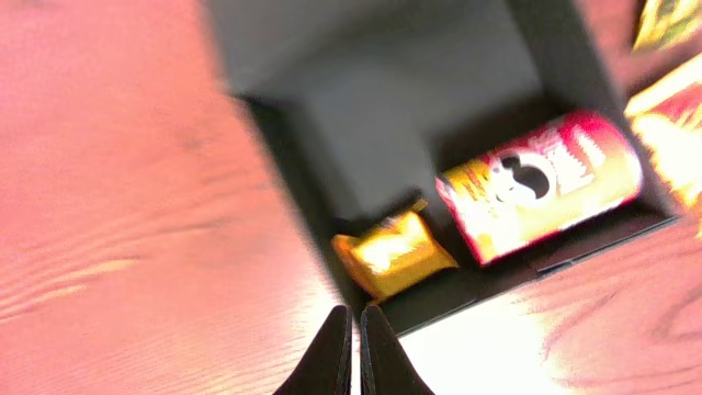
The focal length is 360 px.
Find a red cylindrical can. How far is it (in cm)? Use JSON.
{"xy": [562, 175], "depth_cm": 20.7}
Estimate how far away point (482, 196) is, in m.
0.22
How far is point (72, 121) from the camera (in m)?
0.31
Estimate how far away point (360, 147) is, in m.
0.29
